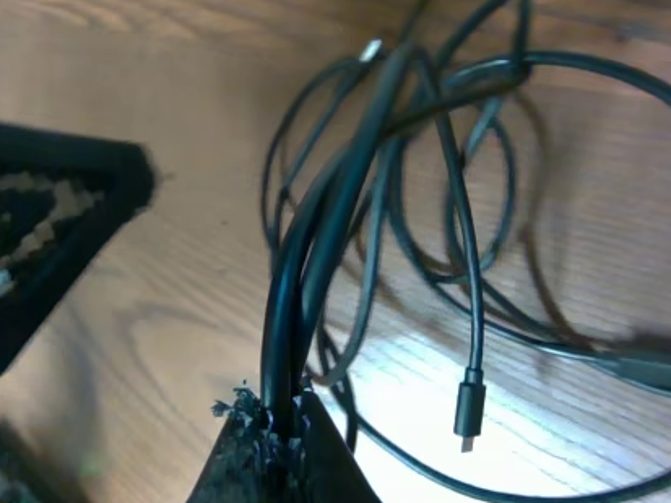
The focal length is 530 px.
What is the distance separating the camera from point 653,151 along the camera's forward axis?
23.2 centimetres

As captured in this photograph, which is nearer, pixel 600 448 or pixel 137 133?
pixel 600 448

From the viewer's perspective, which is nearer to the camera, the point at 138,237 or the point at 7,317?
the point at 7,317

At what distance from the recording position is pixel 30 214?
0.428 feet

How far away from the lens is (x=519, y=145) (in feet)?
0.842

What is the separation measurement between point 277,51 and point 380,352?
0.192m

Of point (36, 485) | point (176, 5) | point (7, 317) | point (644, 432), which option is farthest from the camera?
point (36, 485)

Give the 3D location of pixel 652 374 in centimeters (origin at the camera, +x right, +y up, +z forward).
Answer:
(12.6, -4.9, 23.0)

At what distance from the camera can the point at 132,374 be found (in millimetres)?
376

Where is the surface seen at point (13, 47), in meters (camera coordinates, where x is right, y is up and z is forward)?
(-0.314, 0.200, 0.473)

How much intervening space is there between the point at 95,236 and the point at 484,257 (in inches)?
7.17

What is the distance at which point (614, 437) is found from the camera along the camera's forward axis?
236 mm

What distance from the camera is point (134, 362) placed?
0.376m

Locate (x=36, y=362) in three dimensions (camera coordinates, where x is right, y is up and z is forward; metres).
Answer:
(-0.265, -0.099, 0.436)

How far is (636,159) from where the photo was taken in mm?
235

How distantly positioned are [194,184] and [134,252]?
7.6cm

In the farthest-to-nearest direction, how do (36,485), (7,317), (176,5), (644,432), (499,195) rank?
(36,485), (176,5), (499,195), (644,432), (7,317)

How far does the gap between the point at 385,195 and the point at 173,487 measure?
24.8 centimetres

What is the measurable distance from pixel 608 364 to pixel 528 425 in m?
0.044

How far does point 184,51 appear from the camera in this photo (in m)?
0.362

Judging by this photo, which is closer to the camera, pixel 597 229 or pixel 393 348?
pixel 597 229

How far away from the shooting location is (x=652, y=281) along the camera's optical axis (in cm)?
23.1

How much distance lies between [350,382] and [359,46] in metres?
0.187
